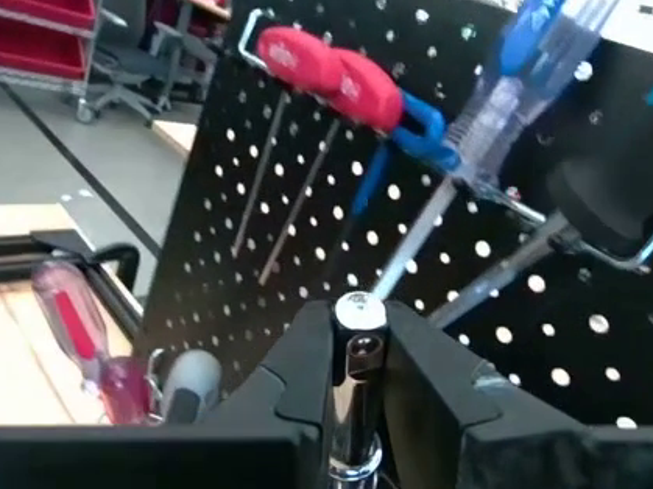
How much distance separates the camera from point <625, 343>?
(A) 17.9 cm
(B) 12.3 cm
A
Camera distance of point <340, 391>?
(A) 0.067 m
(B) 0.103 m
B
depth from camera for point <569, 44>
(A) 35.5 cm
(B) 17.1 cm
B
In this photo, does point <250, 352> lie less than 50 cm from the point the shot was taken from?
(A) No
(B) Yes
B
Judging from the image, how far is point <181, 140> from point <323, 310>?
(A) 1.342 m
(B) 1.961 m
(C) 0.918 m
A
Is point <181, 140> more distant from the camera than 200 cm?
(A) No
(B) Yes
A
